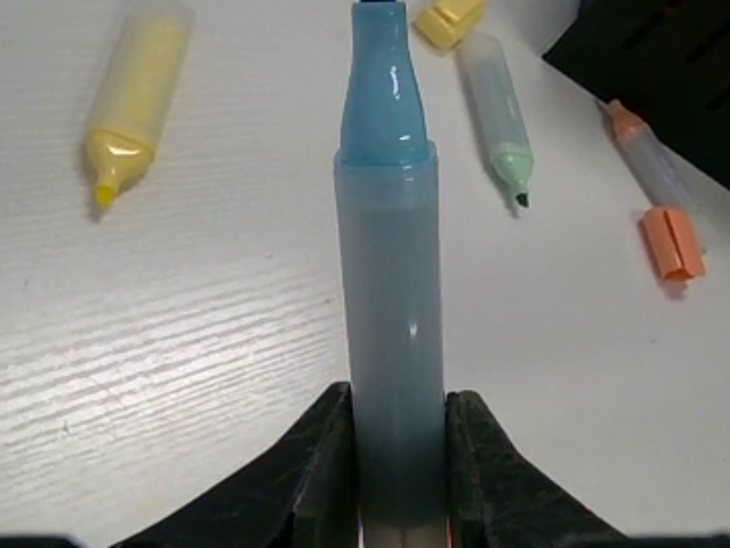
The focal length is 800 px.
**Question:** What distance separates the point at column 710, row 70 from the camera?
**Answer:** 42.7 cm.

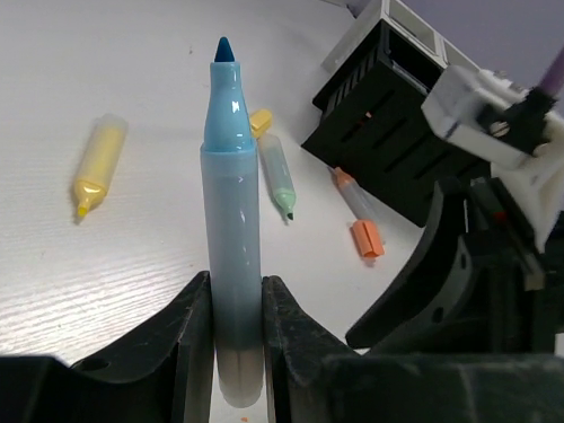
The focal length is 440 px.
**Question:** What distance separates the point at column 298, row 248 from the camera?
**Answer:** 40.8 cm.

